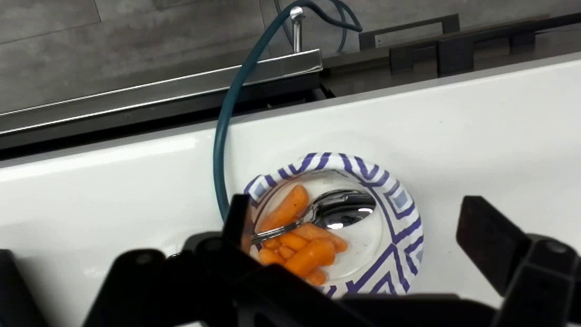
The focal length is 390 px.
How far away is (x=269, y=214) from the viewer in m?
0.318

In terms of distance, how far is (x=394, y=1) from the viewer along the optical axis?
3.600 feet

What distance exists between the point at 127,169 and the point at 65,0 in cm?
104.6

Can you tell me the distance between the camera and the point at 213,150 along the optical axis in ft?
0.982

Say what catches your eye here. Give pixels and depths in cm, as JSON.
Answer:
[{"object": "black tray", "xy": [20, 298], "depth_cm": 33.2}, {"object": "purple-and-white patterned paper bowl", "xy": [408, 234], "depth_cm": 29.0}, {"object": "white table", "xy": [521, 137], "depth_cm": 30.5}, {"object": "carrot", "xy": [288, 209], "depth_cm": 30.9}, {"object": "metal spoon", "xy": [344, 209], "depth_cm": 31.2}]

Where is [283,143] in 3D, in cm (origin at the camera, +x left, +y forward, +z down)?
(0.6, 30.8, -1.6)

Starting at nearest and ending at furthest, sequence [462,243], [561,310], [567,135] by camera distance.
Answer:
[561,310], [462,243], [567,135]

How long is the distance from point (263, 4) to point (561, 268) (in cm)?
111.5

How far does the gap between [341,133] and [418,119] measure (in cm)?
5.9

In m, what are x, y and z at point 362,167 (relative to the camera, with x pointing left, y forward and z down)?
(-0.051, 0.274, 0.003)

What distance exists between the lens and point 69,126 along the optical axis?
364 millimetres

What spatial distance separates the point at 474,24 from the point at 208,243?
3.981 ft

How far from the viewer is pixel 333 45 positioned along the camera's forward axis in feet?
3.697

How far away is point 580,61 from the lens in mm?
289

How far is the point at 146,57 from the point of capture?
1.146 metres

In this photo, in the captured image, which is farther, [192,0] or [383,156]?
[192,0]

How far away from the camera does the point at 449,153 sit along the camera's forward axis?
12.15 inches

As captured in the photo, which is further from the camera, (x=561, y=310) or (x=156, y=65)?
(x=156, y=65)
